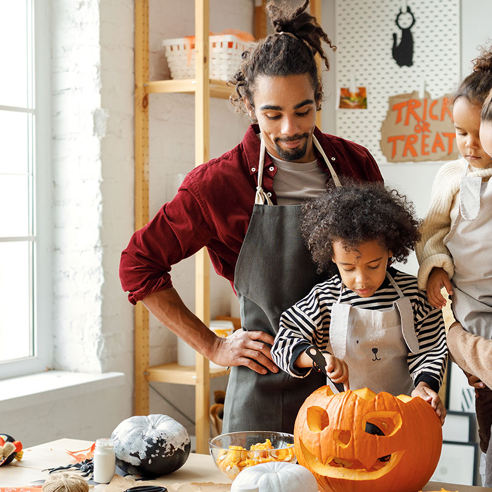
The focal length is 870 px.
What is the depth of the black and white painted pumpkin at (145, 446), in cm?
161.2
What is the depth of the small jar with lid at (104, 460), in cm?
159.1
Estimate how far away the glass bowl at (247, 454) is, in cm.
163.1
